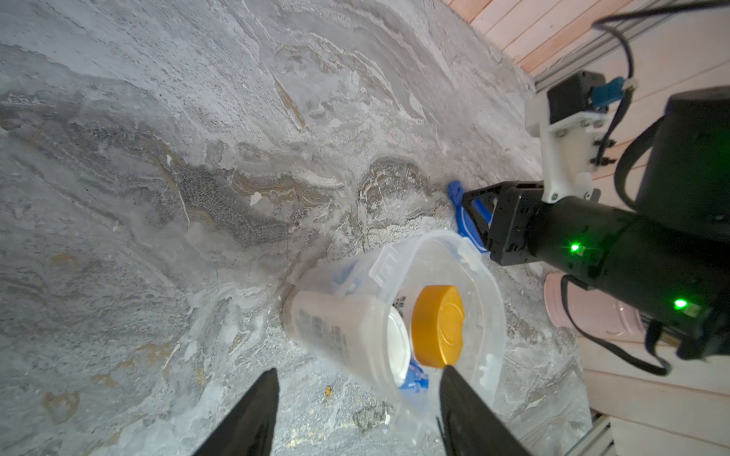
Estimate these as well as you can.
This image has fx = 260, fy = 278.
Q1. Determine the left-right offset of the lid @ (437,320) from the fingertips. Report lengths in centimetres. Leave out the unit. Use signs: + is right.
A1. +4.1

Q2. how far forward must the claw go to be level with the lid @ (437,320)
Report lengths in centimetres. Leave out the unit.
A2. 3.8

